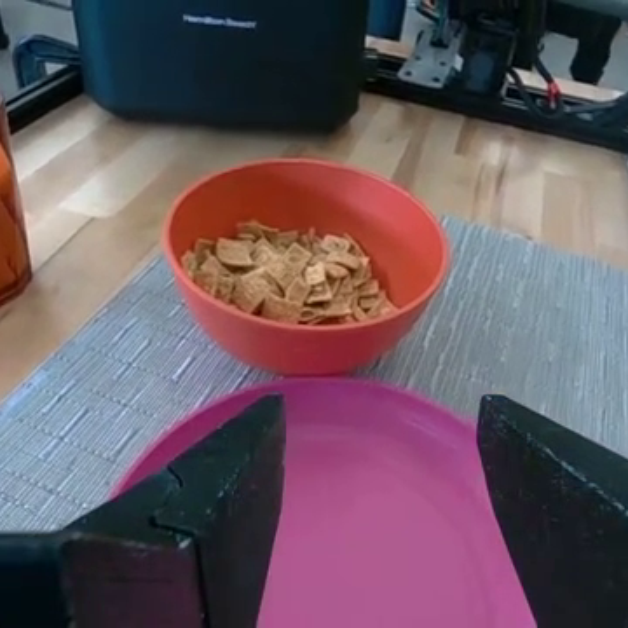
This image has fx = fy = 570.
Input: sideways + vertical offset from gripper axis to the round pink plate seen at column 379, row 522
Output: 11 millimetres right and 121 millimetres down
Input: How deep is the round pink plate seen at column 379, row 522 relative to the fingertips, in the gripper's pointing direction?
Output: 116 millimetres
